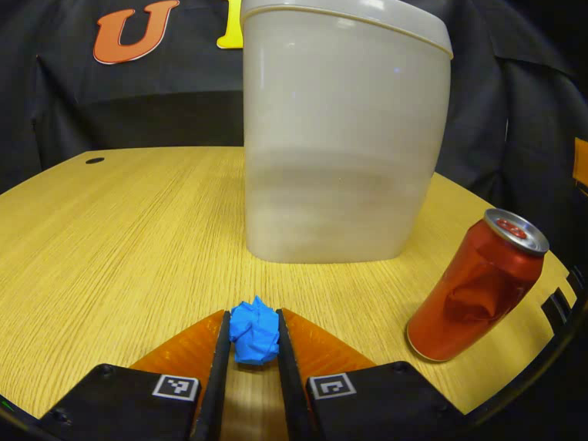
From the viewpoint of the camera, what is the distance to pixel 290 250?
23.5 centimetres

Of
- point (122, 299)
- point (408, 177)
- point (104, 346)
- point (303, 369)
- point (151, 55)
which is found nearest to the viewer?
point (303, 369)

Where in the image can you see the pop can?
(478, 286)

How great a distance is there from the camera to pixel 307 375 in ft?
0.260

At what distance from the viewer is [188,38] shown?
486 millimetres

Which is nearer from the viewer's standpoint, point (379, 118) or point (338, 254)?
point (379, 118)

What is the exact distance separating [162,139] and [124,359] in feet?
2.368

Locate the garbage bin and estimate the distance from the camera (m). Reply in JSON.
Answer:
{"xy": [343, 132], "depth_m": 0.176}

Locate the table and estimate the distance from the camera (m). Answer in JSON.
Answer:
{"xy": [89, 240], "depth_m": 0.214}

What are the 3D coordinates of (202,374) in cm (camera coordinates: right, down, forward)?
(-3.2, 6.9, 7.3)

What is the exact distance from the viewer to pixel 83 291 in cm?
15.0

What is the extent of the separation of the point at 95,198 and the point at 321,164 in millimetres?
361

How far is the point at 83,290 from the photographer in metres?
0.151

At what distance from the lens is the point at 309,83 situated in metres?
0.152

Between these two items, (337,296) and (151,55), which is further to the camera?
(151,55)

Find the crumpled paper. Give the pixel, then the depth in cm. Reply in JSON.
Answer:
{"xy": [255, 332], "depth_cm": 11.8}

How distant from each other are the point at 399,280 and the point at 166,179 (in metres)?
0.419

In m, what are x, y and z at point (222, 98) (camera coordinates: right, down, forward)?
(-0.193, -0.399, 0.604)

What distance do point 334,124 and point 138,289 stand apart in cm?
22.3

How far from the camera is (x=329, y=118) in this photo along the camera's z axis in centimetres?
16.9

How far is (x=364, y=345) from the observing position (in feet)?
0.518
